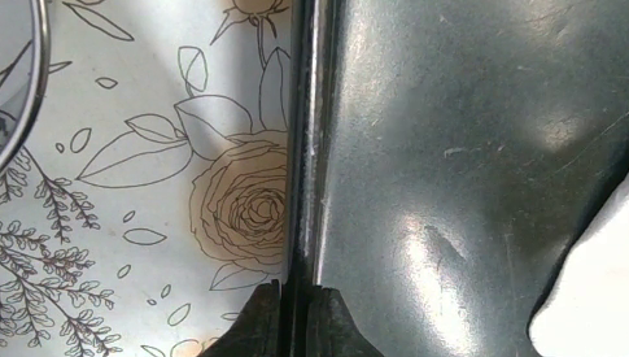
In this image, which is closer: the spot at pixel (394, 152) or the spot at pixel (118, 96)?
The spot at pixel (118, 96), I think.
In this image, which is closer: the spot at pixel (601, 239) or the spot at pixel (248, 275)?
The spot at pixel (248, 275), I think.
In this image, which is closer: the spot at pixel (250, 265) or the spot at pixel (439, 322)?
The spot at pixel (250, 265), I think.
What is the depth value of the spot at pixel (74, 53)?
The spot at pixel (74, 53) sits about 11.2 cm away.
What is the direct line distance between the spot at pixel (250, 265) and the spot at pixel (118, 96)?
My estimate is 5.7 cm.
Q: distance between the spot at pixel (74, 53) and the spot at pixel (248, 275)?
roughly 7.1 cm
